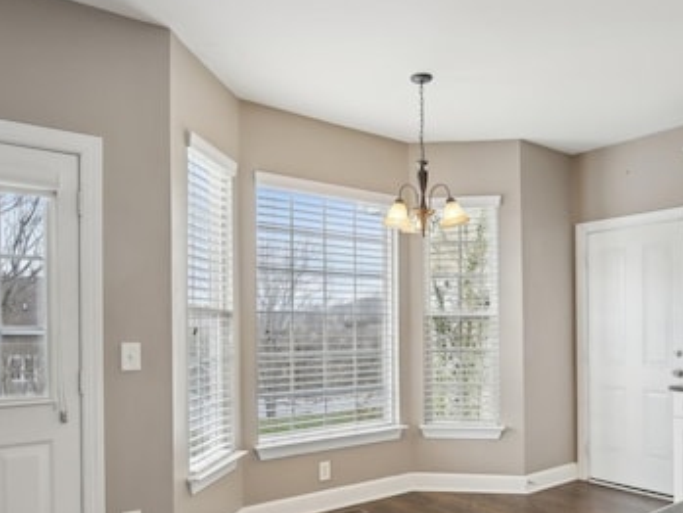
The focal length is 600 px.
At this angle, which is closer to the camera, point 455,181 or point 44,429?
point 44,429

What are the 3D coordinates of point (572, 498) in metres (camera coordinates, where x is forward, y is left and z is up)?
(4.15, -1.69, -1.77)

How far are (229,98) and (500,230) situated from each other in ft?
7.16

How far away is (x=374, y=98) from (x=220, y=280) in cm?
149

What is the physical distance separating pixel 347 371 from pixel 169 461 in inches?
63.5

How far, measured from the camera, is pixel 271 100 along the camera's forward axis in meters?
3.99

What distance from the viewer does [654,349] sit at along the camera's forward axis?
4.32 m

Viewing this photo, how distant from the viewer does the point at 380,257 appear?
4.48m

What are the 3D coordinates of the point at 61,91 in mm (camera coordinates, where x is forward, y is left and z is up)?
(2800, 1220, 714)

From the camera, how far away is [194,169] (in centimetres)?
339

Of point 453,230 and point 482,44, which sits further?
point 453,230

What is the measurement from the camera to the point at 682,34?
3.01m

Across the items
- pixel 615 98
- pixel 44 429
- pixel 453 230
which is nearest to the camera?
pixel 44 429

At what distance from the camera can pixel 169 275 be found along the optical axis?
2972mm

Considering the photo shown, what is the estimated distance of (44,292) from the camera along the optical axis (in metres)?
2.67

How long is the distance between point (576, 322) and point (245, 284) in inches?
108

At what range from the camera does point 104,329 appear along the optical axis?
2.77 metres

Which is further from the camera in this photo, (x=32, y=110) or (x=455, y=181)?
(x=455, y=181)

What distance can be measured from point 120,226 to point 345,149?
195cm

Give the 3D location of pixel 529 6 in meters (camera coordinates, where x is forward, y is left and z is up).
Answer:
(2.81, -0.86, 1.12)

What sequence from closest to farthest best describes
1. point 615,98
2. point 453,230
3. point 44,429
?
point 44,429, point 615,98, point 453,230

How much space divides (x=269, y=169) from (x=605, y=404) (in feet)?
10.3

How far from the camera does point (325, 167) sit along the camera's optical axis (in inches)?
168
